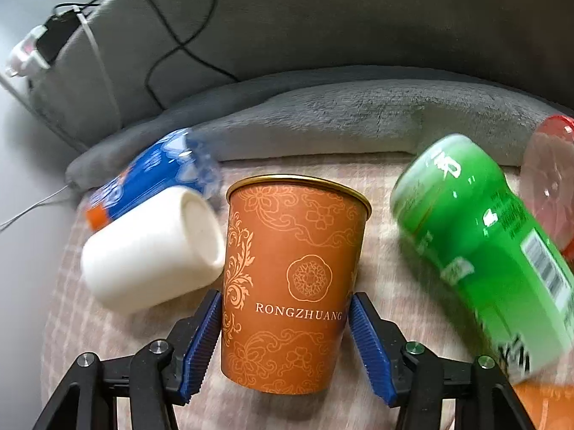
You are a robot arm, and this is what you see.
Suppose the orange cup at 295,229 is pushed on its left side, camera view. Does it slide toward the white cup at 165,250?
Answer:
no
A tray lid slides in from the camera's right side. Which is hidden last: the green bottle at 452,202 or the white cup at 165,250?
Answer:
the white cup
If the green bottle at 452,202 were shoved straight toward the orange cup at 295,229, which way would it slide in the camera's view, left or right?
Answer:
left
